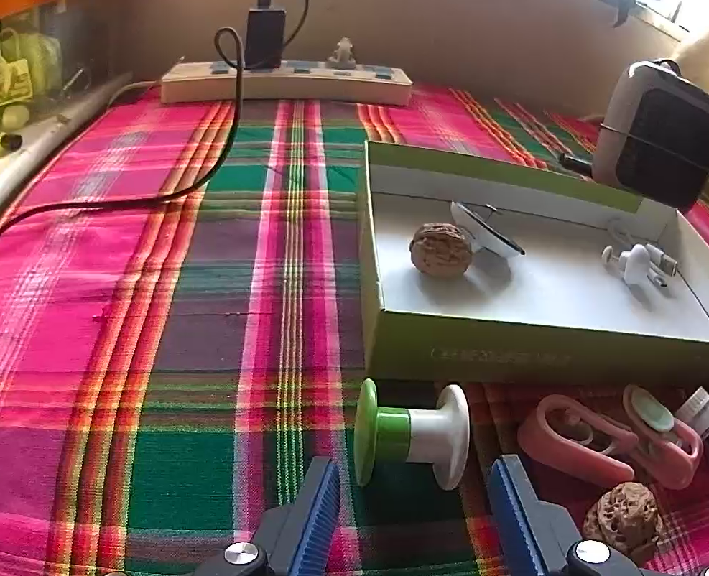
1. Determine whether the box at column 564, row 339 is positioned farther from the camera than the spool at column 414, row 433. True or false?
true
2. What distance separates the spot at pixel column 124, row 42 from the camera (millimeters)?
approx. 481 mm
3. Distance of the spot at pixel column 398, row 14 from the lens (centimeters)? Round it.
approx. 51 cm
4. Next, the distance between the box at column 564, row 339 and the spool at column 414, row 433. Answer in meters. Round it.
approx. 0.07 m
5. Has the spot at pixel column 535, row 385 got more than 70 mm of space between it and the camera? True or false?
true
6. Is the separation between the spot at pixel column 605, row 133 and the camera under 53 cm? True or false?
true
